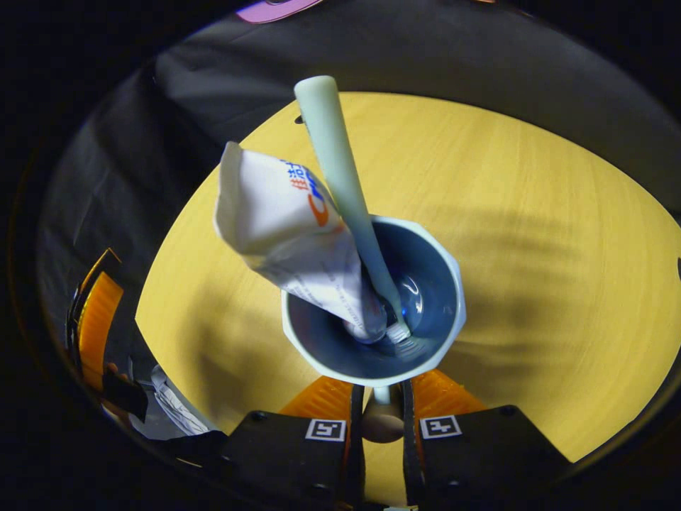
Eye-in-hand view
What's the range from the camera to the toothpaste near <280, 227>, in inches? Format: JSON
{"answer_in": 2.2}
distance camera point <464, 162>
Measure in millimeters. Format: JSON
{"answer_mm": 219}
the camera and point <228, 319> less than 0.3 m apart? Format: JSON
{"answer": true}
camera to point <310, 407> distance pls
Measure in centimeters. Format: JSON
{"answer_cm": 7.5}
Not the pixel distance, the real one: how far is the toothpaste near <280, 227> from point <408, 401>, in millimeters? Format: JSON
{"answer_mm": 89}
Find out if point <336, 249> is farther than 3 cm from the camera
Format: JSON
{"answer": true}
